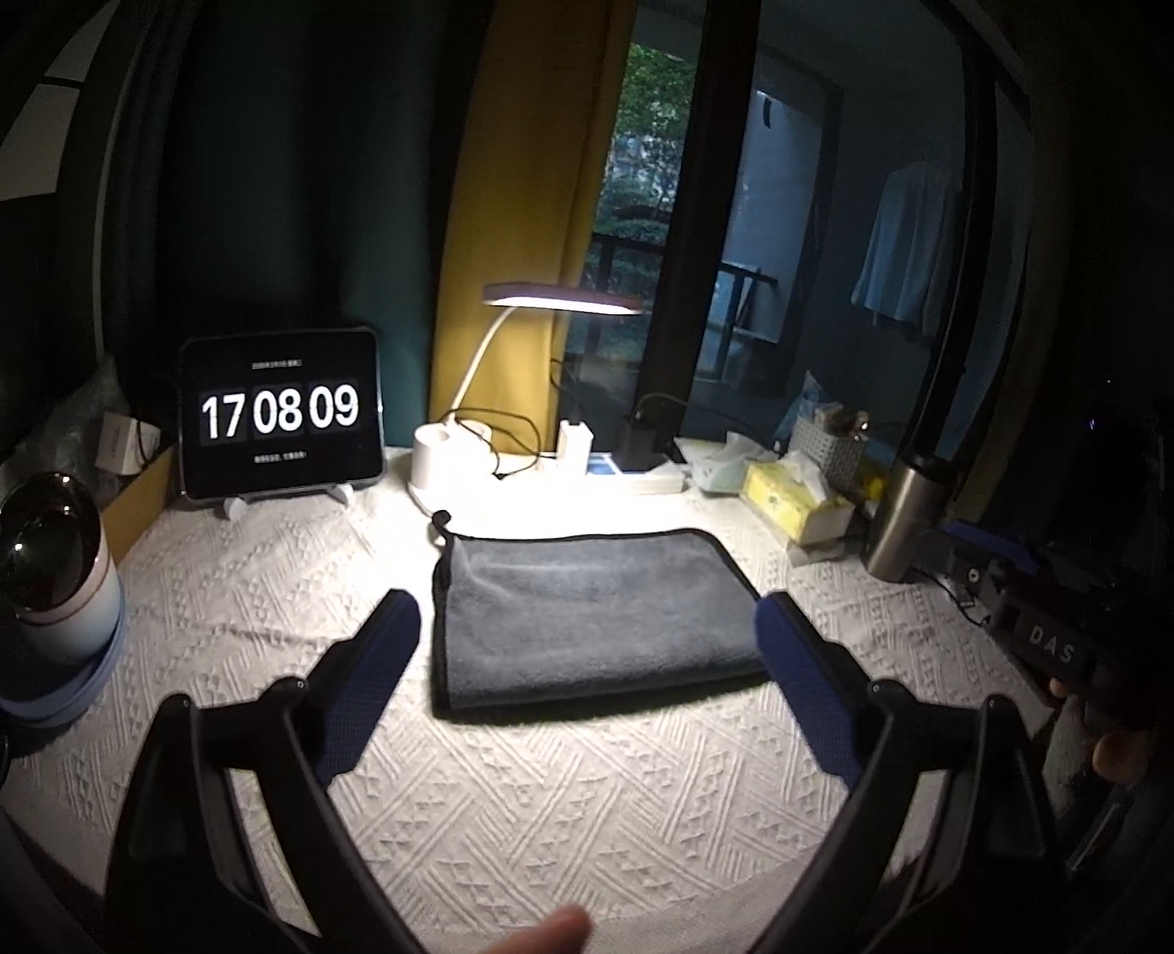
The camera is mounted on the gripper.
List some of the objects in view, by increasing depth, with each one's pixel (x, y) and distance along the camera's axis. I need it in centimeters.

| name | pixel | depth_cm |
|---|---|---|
| gray towel | [517, 622] | 35.0 |
| white tablet stand | [233, 508] | 37.3 |
| stainless steel tumbler | [916, 497] | 42.4 |
| white desk lamp | [445, 452] | 47.8 |
| yellow tissue box | [787, 506] | 50.2 |
| white power adapter | [574, 442] | 53.0 |
| gray plastic basket | [838, 458] | 60.8 |

